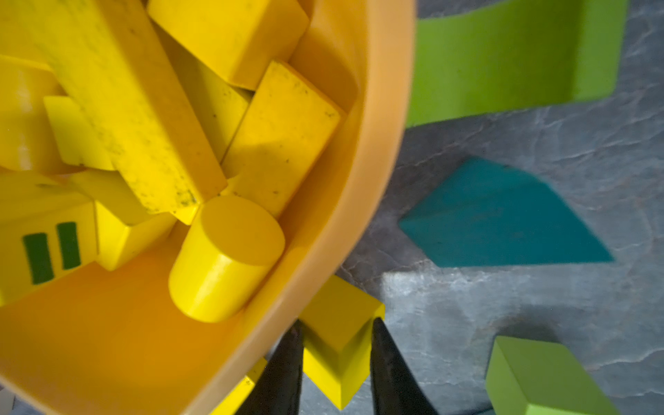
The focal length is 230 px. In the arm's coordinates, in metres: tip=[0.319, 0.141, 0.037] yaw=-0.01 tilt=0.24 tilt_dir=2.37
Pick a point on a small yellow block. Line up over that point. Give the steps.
Small yellow block: at (334, 349)
Where the gripper would land: (335, 334)
Error right in the picture ≈ 0.002 m
Error up in the picture ≈ 0.004 m
Picture right, in the arm's axes = (cos(yaw), sin(yaw)) = (cos(-0.01), sin(-0.01)) = (1.000, -0.010)
Picture up, in the arm's axes = (-sin(yaw), cos(yaw)) = (0.010, 1.000)
Move = error right * picture right + error up * picture up = 0.002 * (1.000, -0.010) + 0.004 * (0.010, 1.000) = (0.002, 0.004) m
Target = tip + move = (0.319, 0.141) + (0.002, 0.004) = (0.321, 0.145) m
Distance to move = sqrt(0.002^2 + 0.004^2) = 0.004 m
Lined up before moving (within 0.02 m)? 0.004 < 0.02, so yes
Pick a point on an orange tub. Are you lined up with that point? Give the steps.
Orange tub: at (358, 201)
Where the gripper would land: (335, 334)
Error right in the picture ≈ 0.010 m
Error up in the picture ≈ 0.065 m
Picture right, in the arm's axes = (cos(yaw), sin(yaw)) = (cos(-0.01), sin(-0.01)) = (1.000, -0.010)
Picture up, in the arm's axes = (-sin(yaw), cos(yaw)) = (0.010, 1.000)
Move = error right * picture right + error up * picture up = 0.010 * (1.000, -0.010) + 0.065 * (0.010, 1.000) = (0.011, 0.065) m
Target = tip + move = (0.319, 0.141) + (0.011, 0.065) = (0.330, 0.206) m
Distance to move = sqrt(0.011^2 + 0.065^2) = 0.066 m
Lined up (within 0.02 m)? 0.066 >= 0.02, so no
